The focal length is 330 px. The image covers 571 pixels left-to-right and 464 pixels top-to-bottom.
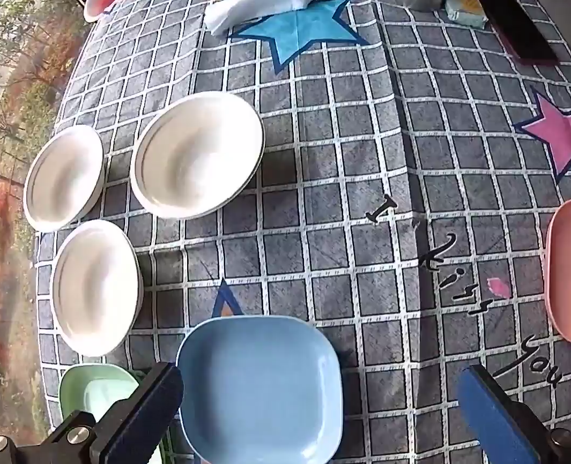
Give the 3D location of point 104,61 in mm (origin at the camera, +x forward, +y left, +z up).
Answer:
(426, 296, 283)

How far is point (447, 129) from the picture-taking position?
0.993 ft

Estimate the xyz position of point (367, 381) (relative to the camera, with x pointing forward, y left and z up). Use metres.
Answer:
(0.256, -0.069, -0.128)

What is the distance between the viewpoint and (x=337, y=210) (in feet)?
0.981

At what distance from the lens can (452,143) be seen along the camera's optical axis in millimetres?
298

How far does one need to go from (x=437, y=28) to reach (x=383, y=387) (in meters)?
0.434

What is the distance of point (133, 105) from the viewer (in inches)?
15.21

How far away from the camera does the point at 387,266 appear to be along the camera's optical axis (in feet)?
0.904

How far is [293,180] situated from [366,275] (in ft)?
0.370

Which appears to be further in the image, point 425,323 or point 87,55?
point 87,55

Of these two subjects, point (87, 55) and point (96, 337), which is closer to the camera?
point (96, 337)

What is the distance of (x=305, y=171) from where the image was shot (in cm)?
31.5

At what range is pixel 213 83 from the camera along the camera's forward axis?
365mm

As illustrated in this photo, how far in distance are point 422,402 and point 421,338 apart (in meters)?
0.057

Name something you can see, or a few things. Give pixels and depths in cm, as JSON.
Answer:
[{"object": "blue plate", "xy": [260, 395], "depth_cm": 26.7}]

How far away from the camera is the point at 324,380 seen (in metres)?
0.257

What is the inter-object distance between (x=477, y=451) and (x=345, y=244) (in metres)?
0.236
